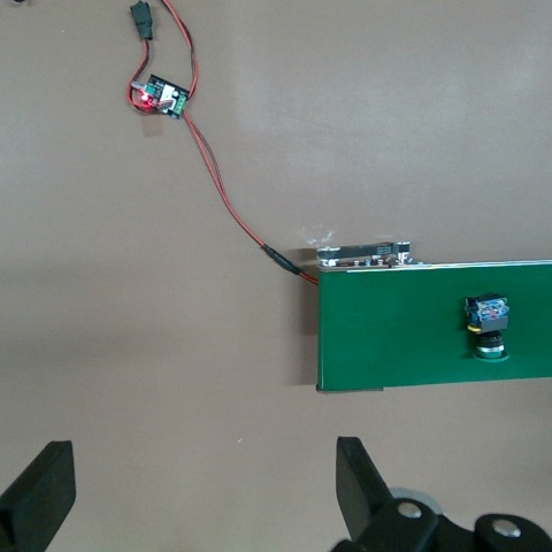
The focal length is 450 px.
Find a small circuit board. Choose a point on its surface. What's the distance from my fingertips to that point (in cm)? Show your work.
Where the fingertips would meet: at (208, 449), depth: about 16.4 cm
Small circuit board: at (165, 97), depth: about 52.2 cm
Forward = object depth - fingertip depth = 52.2 - 16.4 = 35.8 cm
Right of the fingertips: about -7.3 cm
Down from the fingertips: about -27.9 cm
Total distance = sqrt(forward^2 + right^2 + down^2) = sqrt(35.8^2 + (-7.3)^2 + (-27.9)^2) = 46.0 cm
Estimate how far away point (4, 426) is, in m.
0.599
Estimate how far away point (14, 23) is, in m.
0.503
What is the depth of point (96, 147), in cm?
53.6
